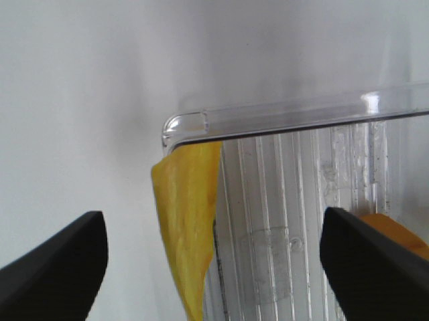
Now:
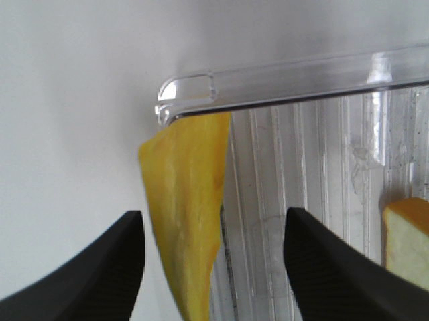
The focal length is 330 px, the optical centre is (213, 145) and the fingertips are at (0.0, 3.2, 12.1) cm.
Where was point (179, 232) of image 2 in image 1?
[179, 236]
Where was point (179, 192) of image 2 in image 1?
[179, 206]
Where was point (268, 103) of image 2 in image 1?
[253, 134]
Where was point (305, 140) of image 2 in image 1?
[284, 164]
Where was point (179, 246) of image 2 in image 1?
[179, 247]
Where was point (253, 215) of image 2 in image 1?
[241, 228]
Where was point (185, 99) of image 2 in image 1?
[184, 131]
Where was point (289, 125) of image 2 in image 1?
[270, 152]
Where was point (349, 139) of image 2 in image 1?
[320, 164]
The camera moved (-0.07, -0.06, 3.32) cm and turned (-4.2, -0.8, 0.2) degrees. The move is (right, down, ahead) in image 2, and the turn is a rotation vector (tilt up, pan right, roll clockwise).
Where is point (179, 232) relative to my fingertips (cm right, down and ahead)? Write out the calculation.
Same point in image 1: (179, 236)
Lens distortion: small
With the camera's turn undone = (179, 236) rotated by (4.2, 0.8, -0.2) degrees = (184, 210)
Parallax in y = 210 − 232 = -22 px
Pixels from centre = 210 − 145 = 65 px
Depth = (focal length × move down − pixels from centre × move ahead) ÷ parallax = (330 × (-0.06) − 65 × 3.32) ÷ (-22) = (-19.8 − 215.8) ÷ (-22) = -235.6 ÷ (-22) = 10.7 cm
Right of the camera = (x − centre x) × depth ÷ focal length = (179 − 213) × 10.7 ÷ 330 = -1.1 cm
Down from the camera = (y − centre y) × depth ÷ focal length = (232 − 145) × 10.7 ÷ 330 = 2.8 cm
Offset = (right, down, depth) − fingertips = (-1.1, 2.8, 10.7) − (0.0, 3.2, 12.1) = (-1.1, -0.4, -1.4) cm
Would the fingertips close on that exact spot? yes
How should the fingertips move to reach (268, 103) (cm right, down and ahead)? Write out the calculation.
Same point in image 1: (253, 134)
Lens distortion: small
With the camera's turn undone = (253, 134) rotated by (4.2, 0.8, -0.2) degrees = (258, 109)
Parallax in x = 258 − 268 = -10 px
Pixels from centre = 258 − 213 = 45 px
Depth = (focal length × move right − pixels from centre × move ahead) ÷ parallax = (330 × (-0.07) − 45 × 3.32) ÷ (-10) = (-23.1 − 149.4) ÷ (-10) = -172.5 ÷ (-10) = 17.2 cm
Right of the camera = (x − centre x) × depth ÷ focal length = (268 − 213) × 17.2 ÷ 330 = 2.9 cm
Down from the camera = (y − centre y) × depth ÷ focal length = (103 − 145) × 17.2 ÷ 330 = -2.2 cm
Offset = (right, down, depth) − fingertips = (2.9, -2.2, 17.2) − (0.0, 3.2, 12.1) = (2.9, -5.4, 5.1) cm
Would the fingertips close on that exact spot? no
